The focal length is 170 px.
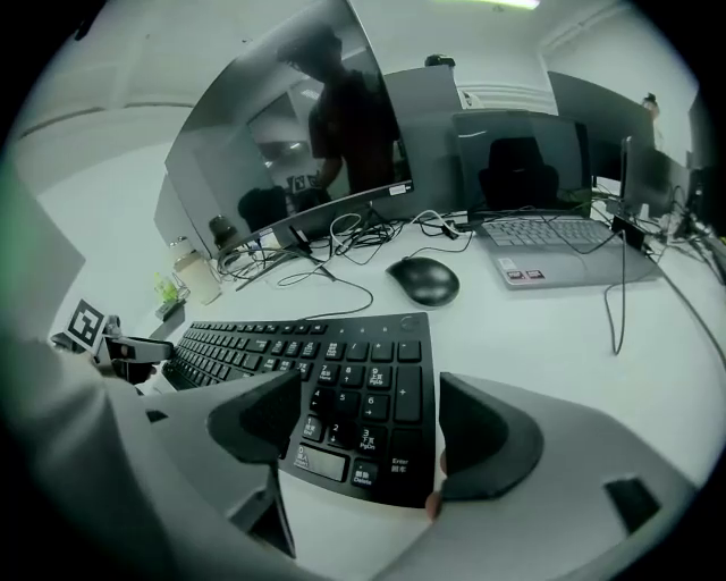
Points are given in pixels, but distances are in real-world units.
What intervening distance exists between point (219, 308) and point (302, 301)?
287 mm

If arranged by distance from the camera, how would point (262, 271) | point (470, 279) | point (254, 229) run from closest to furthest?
1. point (470, 279)
2. point (254, 229)
3. point (262, 271)

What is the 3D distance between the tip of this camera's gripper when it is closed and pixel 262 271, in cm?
44.5

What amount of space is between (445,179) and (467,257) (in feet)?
0.782

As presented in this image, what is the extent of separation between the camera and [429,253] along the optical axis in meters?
0.276

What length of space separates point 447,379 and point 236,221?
52.5 cm

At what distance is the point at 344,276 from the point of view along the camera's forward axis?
0.293m

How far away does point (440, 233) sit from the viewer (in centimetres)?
32.1

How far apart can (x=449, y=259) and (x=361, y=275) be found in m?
0.142

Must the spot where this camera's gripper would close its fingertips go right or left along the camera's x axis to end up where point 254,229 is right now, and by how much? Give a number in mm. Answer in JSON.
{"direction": "left", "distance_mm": 255}

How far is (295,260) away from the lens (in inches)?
17.09

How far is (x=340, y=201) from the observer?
271 millimetres

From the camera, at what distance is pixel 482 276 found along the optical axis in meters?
0.188

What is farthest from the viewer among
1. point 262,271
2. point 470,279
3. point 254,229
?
point 262,271

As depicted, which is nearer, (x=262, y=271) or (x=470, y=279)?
(x=470, y=279)

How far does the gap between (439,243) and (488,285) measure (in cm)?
14.5

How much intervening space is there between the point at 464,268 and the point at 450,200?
0.843 feet

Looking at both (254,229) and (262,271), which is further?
(262,271)

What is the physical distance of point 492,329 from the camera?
0.426 feet

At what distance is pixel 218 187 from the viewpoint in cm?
32.1

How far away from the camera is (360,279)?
0.271 meters

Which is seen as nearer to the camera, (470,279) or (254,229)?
(470,279)

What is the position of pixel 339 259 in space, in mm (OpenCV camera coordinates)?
(-53, -62, 351)

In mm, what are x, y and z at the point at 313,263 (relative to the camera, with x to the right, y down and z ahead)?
(-116, -57, 374)

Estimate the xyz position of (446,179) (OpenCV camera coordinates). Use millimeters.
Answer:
(190, -257, 341)

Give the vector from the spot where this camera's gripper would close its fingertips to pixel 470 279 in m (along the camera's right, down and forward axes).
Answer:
(0.136, -0.065, 0.085)
